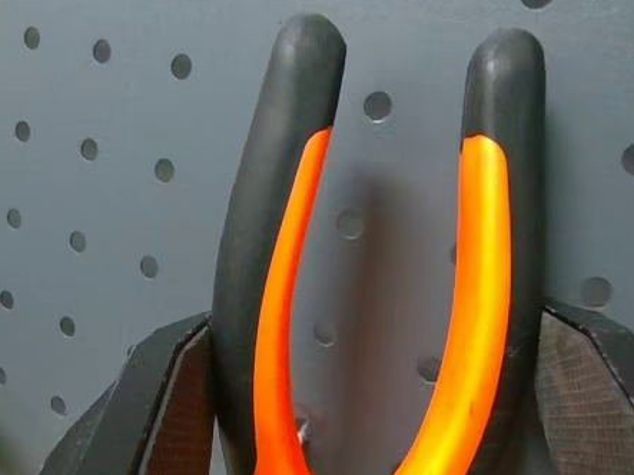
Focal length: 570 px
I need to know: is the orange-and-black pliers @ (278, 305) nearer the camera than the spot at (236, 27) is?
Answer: Yes
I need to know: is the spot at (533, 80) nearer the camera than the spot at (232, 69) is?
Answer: Yes
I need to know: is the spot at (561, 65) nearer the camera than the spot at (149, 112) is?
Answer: Yes
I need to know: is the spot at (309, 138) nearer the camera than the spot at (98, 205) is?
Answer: Yes
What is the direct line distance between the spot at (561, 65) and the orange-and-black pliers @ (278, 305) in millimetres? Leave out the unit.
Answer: 65
